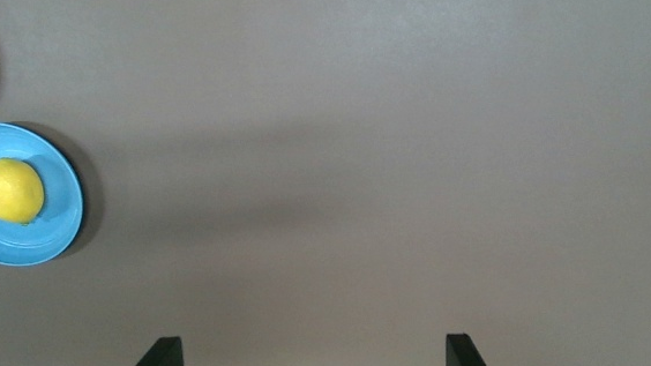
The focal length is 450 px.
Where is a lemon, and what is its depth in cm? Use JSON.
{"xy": [10, 187], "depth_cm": 54.8}
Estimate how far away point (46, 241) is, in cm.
60.8
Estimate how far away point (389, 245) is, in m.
0.624
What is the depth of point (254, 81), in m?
0.570
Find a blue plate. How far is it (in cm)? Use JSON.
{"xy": [5, 243], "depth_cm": 60.9}
